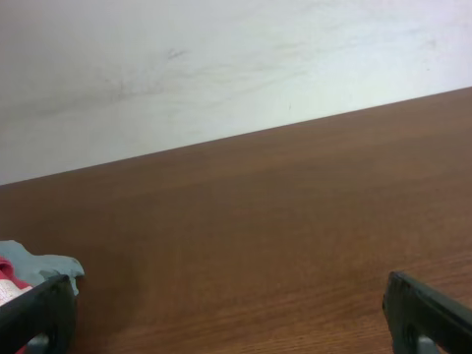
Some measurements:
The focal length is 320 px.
[request] What's the approach distance from the fingertips to the garment @ (52,266), in centimeters? Tell me briefly.
[reply] The approach-axis offset between the TCP and the garment @ (52,266) is 18.4 centimetres.
[request] Tell me whether the garment @ (52,266) is left or right of the end effector. Tell me briefly.
[reply] Relative to the end effector, the garment @ (52,266) falls on the left.
